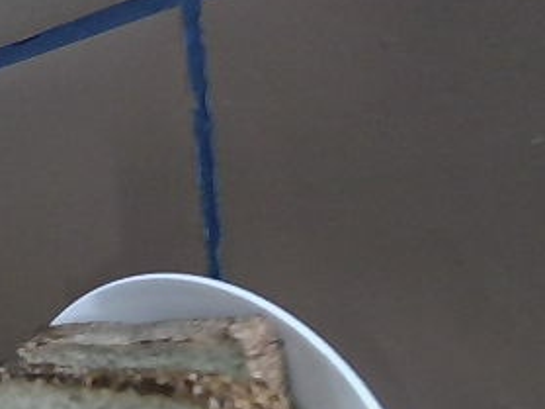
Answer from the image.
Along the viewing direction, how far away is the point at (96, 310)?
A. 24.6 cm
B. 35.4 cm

B

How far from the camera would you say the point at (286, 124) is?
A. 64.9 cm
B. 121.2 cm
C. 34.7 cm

C

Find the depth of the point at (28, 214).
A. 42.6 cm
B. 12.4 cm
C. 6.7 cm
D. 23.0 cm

A

